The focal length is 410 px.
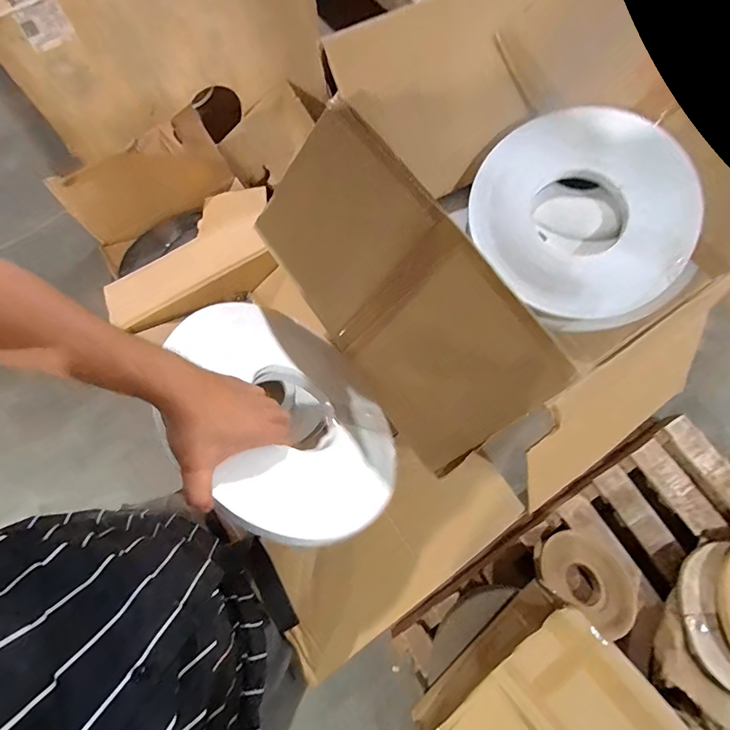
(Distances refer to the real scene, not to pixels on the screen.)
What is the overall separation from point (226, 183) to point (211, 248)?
1.700ft

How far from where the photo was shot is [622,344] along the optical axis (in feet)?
1.779

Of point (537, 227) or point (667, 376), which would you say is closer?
point (537, 227)

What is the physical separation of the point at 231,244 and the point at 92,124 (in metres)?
0.776

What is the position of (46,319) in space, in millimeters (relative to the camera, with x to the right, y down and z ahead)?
(-254, -36, 329)

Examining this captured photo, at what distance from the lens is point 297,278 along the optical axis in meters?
0.616

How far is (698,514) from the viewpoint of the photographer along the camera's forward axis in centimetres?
127.0

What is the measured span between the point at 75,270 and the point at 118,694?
1.709 metres

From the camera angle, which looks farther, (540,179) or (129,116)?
(129,116)

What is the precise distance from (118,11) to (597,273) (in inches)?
49.41

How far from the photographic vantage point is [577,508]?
127.4 centimetres

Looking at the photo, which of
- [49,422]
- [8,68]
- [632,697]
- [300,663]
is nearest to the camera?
[300,663]

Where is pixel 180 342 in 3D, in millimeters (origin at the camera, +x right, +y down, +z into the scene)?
(-225, -27, 502)

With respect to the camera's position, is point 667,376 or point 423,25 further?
point 667,376

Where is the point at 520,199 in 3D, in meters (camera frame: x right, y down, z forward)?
(0.210, -0.224, 0.560)

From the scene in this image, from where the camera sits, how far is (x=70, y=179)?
1027 millimetres

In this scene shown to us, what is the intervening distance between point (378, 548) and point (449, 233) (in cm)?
49.4

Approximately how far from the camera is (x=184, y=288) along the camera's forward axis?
2.680 feet

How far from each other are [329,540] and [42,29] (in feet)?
4.293

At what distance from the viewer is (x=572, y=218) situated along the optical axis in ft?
1.816

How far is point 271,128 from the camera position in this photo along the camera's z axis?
152.2 cm

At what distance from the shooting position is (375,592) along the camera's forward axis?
25.60 inches

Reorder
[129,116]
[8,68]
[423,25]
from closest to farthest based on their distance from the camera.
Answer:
[423,25] → [8,68] → [129,116]
